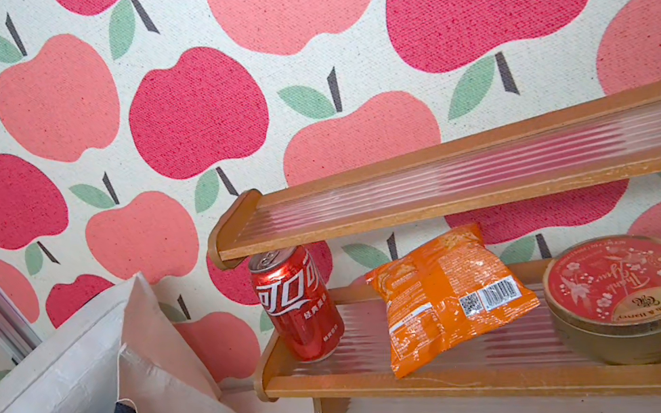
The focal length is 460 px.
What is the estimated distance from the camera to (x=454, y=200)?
1.147 ft

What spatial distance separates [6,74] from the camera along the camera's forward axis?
22.26 inches

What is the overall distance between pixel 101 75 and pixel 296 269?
0.348 meters

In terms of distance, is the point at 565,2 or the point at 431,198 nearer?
the point at 431,198

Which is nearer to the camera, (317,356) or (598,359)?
(598,359)

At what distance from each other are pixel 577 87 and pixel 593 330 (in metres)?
0.245

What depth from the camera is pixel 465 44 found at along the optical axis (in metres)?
0.490

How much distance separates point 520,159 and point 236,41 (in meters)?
0.325

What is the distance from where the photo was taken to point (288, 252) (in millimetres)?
432

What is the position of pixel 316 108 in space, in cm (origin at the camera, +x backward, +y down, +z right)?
(-54.0, -10.4, -1.9)

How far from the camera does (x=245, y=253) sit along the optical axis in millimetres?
422

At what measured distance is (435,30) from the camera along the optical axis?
0.488 meters

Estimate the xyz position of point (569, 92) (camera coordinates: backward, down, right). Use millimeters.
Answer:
(-489, -103, 234)

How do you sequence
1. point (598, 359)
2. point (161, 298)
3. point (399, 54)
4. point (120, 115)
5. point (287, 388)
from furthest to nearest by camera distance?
point (161, 298) → point (120, 115) → point (399, 54) → point (287, 388) → point (598, 359)

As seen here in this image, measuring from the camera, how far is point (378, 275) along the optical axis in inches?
19.26

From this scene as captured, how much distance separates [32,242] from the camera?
674 millimetres

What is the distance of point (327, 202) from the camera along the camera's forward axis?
43.6cm

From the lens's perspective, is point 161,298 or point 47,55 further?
point 161,298

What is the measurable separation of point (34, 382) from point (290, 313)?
342mm

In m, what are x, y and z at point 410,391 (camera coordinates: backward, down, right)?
(-0.394, 0.152, 0.068)

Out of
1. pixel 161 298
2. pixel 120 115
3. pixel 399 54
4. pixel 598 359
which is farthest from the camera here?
pixel 161 298

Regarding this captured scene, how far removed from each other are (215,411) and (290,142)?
1.066ft

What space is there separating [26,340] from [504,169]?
2.721 feet
